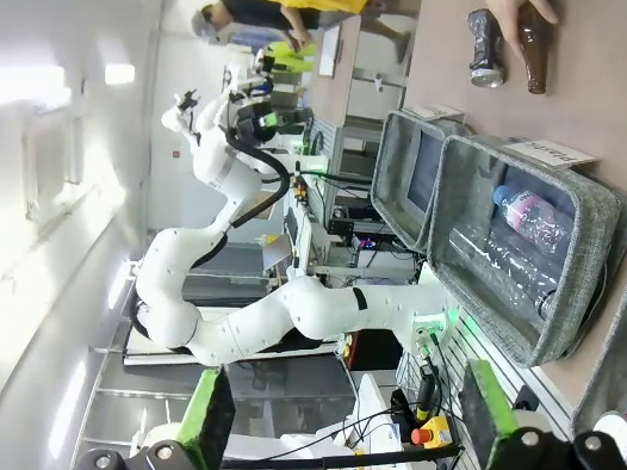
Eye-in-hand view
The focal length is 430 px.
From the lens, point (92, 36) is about 321 centimetres away.
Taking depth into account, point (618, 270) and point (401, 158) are 62 centimetres apart.
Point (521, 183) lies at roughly 57 centimetres from the camera.
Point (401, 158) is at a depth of 96 centimetres.
